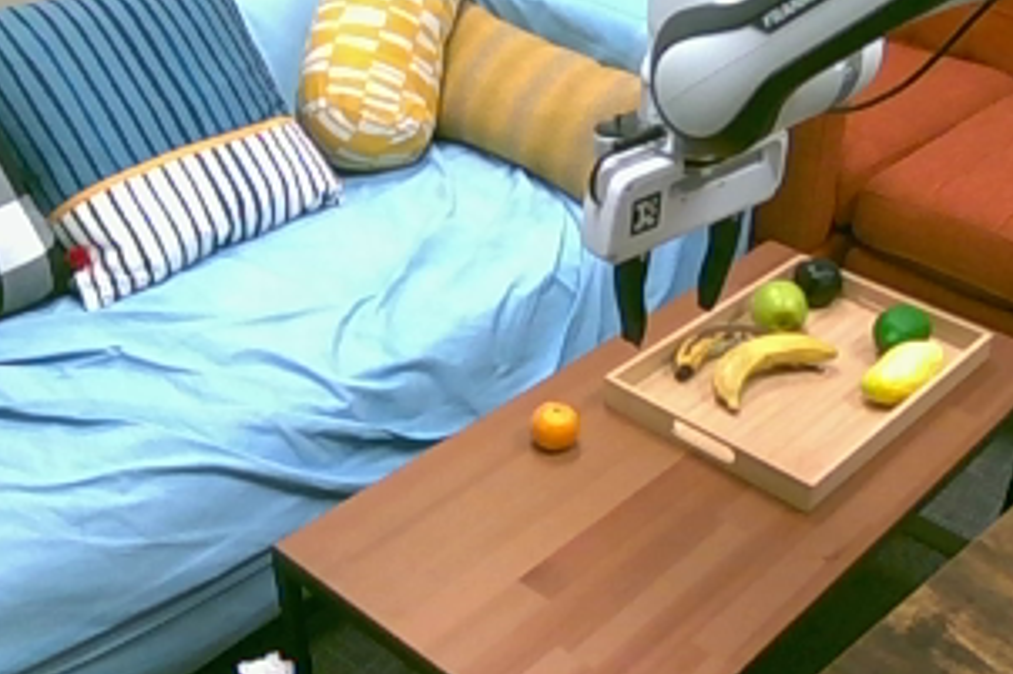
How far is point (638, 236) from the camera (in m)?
1.023
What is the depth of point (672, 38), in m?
0.849
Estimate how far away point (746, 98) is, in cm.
82.9
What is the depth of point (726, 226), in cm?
110.3
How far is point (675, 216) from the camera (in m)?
1.041
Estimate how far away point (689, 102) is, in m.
0.848
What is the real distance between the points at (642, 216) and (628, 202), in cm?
2.3
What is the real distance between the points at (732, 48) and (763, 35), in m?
0.022
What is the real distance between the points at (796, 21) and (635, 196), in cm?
23.4
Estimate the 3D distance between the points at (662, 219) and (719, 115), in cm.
19.5
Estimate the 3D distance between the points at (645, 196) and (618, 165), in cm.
3.5
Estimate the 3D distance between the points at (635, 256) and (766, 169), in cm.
14.2
